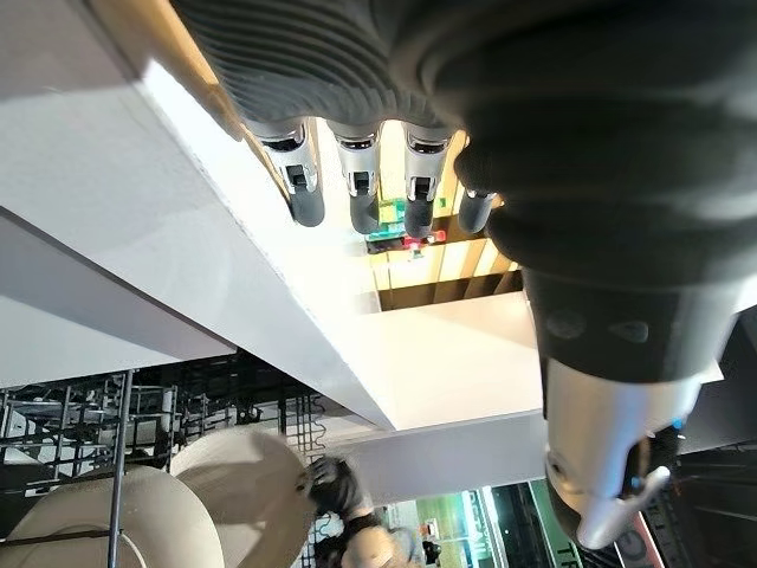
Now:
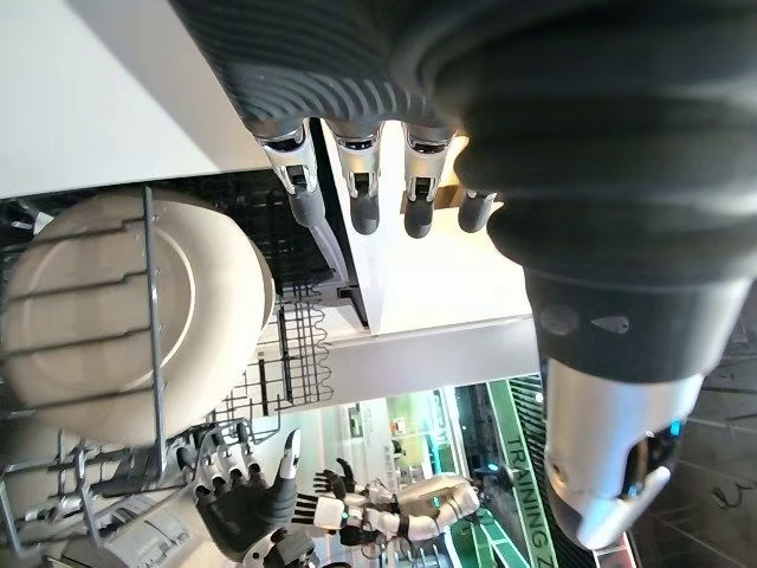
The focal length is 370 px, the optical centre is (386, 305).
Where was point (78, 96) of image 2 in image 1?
[31, 329]
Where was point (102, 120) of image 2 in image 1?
[55, 339]
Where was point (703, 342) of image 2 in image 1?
on the gripper
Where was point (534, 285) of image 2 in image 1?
on the gripper
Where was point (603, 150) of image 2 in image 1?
on the gripper
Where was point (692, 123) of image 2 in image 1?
on the gripper
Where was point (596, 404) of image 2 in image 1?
on the gripper
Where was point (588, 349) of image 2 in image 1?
on the gripper
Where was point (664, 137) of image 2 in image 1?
on the gripper
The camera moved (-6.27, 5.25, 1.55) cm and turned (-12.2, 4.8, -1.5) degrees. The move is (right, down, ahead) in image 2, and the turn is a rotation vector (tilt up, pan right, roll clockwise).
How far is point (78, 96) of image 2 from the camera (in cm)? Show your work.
Match in image 1: (31, 329)
Lens distortion: small
Corrected for the turn = (31, 329) rotated by (12.2, -4.8, 1.5) degrees = (-38, 237)
Parallax in y = 237 - 96 = 141 px
Pixels from centre = 237 - 305 = -68 px
Depth = (focal length * move down - pixels from centre * move ahead) / parallax = (370 * 5.25 - (-68) * 1.55) / 141 = (1942.5 - (-105.4)) / 141 = 2047.9 / 141 = 14.5 cm
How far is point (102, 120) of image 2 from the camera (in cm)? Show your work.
Match in image 1: (55, 339)
Lens distortion: small
Corrected for the turn = (55, 339) rotated by (12.2, -4.8, 1.5) degrees = (-7, 249)
Parallax in y = 249 - 120 = 129 px
Pixels from centre = 249 - 305 = -56 px
Depth = (focal length * move down - pixels from centre * move ahead) / parallax = (370 * 5.25 - (-56) * 1.55) / 129 = (1942.5 - (-86.8)) / 129 = 2029.3 / 129 = 15.7 cm
